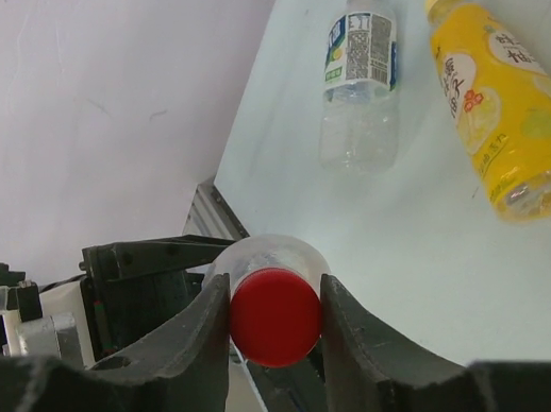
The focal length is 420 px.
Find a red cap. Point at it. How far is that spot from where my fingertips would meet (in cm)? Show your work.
Where the fingertips would meet: at (277, 282), depth ~ 14.9 cm
Red cap: at (274, 311), depth ~ 12.8 cm
Ahead = object depth - fingertip depth = 12.8 - 14.9 = -2.1 cm
Right of the fingertips ~ -0.1 cm
Down from the fingertips ~ 0.7 cm
Total distance = sqrt(ahead**2 + right**2 + down**2) = sqrt((-2.1)**2 + (-0.1)**2 + 0.7**2) = 2.2 cm
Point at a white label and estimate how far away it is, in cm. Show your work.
Position in the image: (363, 38)
Opposite edges: (328, 50), (396, 50)
Apparent size = 396 - 328 = 68 px
True size ~ 6.8 cm
Distance = focal length * true size / apparent size = 420 * 6.8 / 68 = 42.0 cm
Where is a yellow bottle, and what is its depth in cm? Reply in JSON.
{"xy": [539, 164], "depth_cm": 24.5}
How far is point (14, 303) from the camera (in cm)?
18.4
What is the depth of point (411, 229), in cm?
40.2
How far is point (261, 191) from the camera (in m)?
0.649
